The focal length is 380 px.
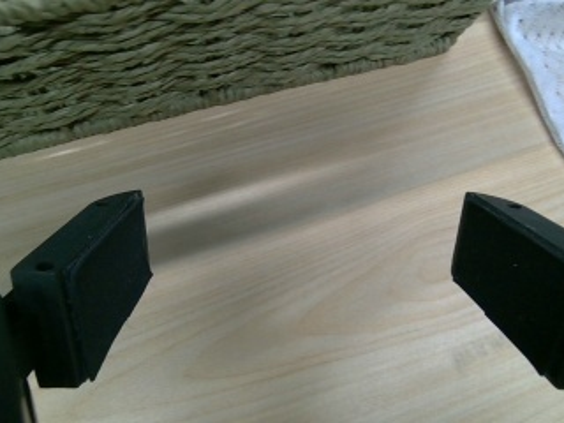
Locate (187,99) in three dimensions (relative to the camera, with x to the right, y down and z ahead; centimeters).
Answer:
(-3.8, -4.5, 15.4)

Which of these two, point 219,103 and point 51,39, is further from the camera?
point 219,103

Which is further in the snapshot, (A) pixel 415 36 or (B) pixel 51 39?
(A) pixel 415 36

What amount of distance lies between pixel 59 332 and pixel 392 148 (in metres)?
0.146

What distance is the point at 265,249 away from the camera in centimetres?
15.5

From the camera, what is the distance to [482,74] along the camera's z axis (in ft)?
0.610

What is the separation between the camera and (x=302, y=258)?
0.511 ft

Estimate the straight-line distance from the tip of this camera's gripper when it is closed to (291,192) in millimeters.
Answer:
51

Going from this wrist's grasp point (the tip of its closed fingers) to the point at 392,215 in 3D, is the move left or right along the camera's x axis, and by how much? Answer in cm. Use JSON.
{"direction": "right", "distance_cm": 3.9}

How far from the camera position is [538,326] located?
7.7 cm

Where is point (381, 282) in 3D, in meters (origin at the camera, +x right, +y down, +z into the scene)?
(0.041, 0.029, 0.158)

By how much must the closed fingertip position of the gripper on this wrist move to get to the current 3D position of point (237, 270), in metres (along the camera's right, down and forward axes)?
(-0.026, 0.021, 0.040)

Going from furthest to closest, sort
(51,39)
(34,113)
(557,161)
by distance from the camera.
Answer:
(557,161), (34,113), (51,39)

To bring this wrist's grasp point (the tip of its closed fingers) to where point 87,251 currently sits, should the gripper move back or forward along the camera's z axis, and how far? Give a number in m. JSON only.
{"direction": "back", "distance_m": 0.042}

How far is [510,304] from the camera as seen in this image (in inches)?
3.31

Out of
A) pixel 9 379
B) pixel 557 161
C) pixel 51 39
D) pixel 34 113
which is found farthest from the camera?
pixel 557 161

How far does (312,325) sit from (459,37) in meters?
0.156

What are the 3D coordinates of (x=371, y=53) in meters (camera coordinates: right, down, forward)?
(0.038, -0.068, 0.165)

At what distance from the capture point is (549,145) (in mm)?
182

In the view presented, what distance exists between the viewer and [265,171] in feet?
0.530

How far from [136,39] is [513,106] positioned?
171 mm

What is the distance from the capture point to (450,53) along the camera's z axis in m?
0.187

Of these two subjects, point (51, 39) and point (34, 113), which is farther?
point (34, 113)

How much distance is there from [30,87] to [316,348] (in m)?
0.133

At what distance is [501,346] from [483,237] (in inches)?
3.69

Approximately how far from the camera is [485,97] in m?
0.183
